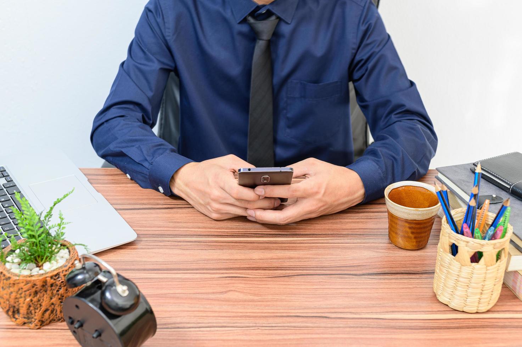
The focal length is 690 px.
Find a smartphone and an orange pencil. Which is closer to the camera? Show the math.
Smartphone: at (264, 177), depth: about 93.1 cm
Orange pencil: at (483, 215), depth: about 81.2 cm
Compare the depths: 81.2 < 93.1
Answer: orange pencil
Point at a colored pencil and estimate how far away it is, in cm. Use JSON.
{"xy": [447, 216], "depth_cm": 80.4}
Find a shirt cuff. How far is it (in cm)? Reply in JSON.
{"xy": [165, 171], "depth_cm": 103.2}
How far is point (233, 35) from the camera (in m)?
1.248
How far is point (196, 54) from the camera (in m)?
1.274
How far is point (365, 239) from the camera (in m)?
0.938
